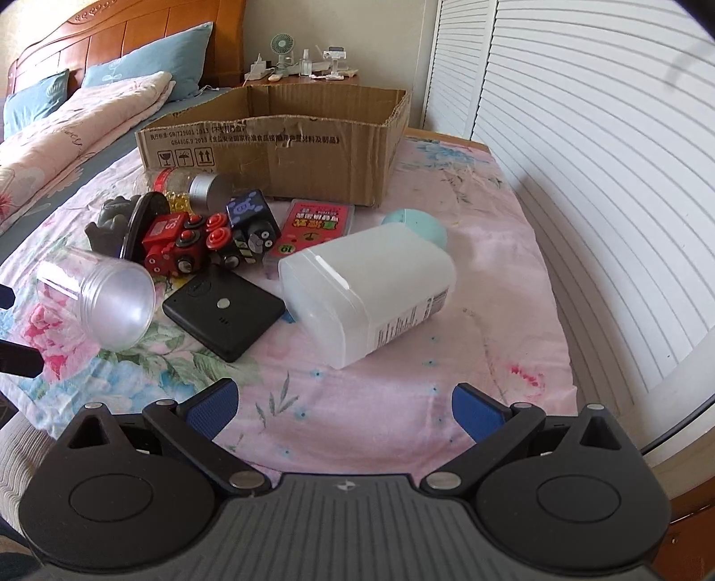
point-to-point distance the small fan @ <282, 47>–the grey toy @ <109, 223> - 132.3 cm
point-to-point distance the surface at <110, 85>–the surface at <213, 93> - 46.6 cm
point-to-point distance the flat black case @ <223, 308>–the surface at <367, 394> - 9.8 cm
